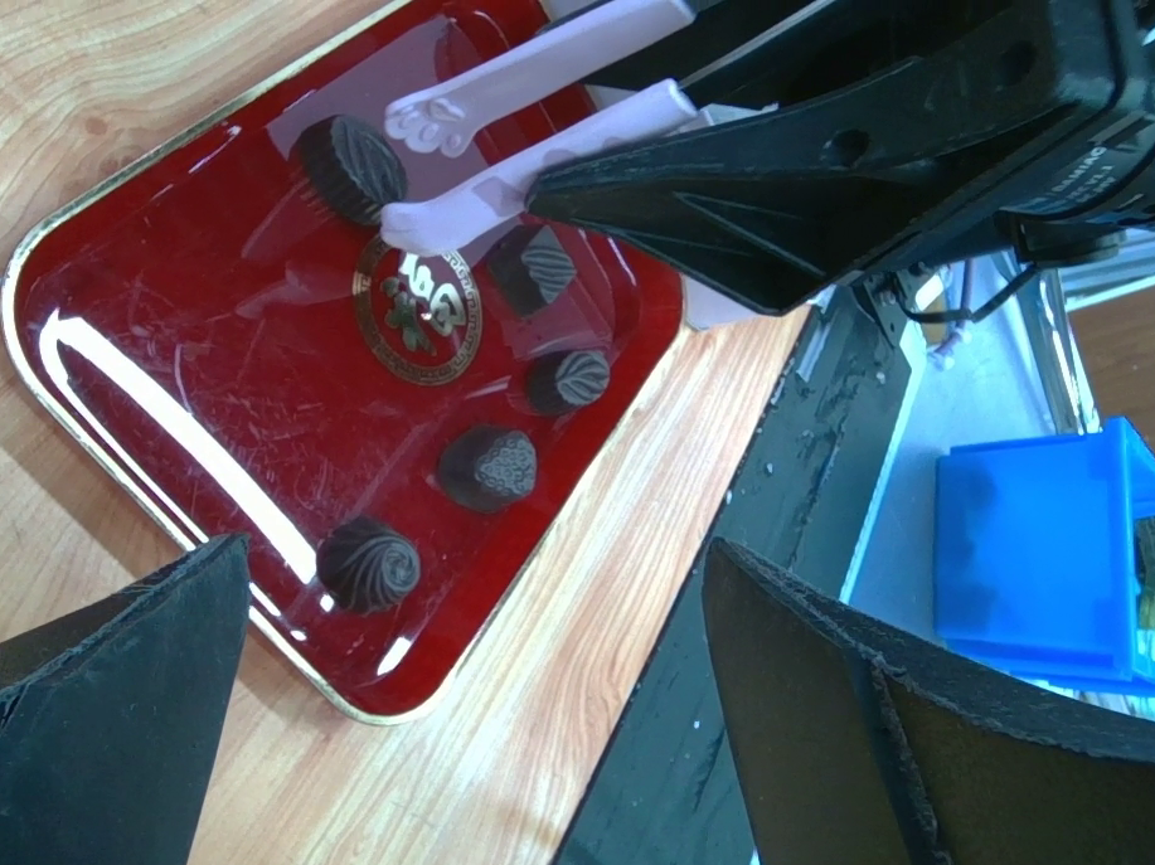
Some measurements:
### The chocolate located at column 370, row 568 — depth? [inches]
From where the picture was taken, the chocolate located at column 370, row 568 is about 9.4 inches away.

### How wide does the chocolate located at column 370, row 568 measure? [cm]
Measured across, the chocolate located at column 370, row 568 comes to 2.9 centimeters.

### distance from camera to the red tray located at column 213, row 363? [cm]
The distance from the camera to the red tray located at column 213, row 363 is 22.9 centimeters.

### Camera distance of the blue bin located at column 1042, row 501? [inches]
The blue bin located at column 1042, row 501 is at a depth of 20.6 inches.

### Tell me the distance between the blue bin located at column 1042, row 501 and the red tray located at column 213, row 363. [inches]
The estimated distance from the red tray located at column 213, row 363 to the blue bin located at column 1042, row 501 is 20.9 inches.

